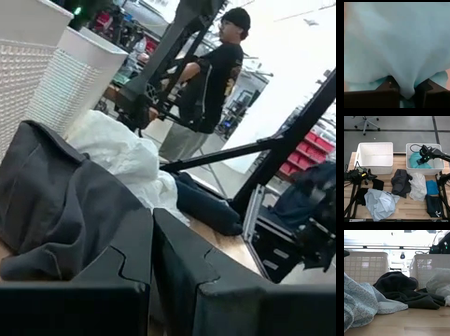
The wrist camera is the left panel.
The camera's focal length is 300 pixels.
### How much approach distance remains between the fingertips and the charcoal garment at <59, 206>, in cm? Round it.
About 17 cm along the axis.

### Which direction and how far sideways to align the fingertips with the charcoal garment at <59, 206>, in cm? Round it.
8 cm to the left to line up with the charcoal garment at <59, 206>.

